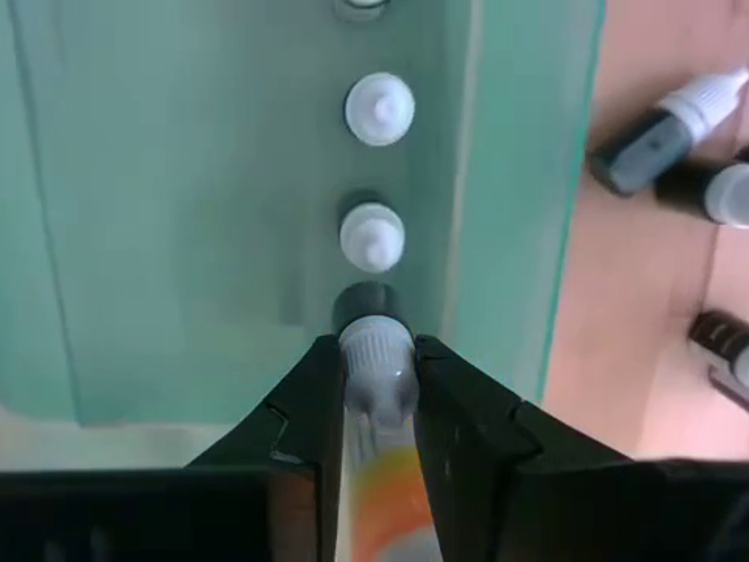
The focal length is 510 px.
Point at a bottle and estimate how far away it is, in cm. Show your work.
Position in the image: (629, 161)
Edge pixels: (657, 104), (691, 149)
Apparent size = sqrt((691 - 657)^2 + (149 - 104)^2) = 56 px
Physical size: about 1.7 cm
Depth = focal length * physical size / apparent size = 510 * 1.7 / 56 = 15.5 cm
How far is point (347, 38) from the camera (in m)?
0.15
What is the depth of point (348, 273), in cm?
17.7
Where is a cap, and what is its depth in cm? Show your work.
Position in the image: (379, 108)
Edge pixels: (354, 134), (405, 83)
Apparent size = sqrt((405 - 354)^2 + (134 - 83)^2) = 72 px
Physical size: about 1.7 cm
Depth = focal length * physical size / apparent size = 510 * 1.7 / 72 = 12.0 cm
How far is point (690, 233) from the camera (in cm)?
17.5
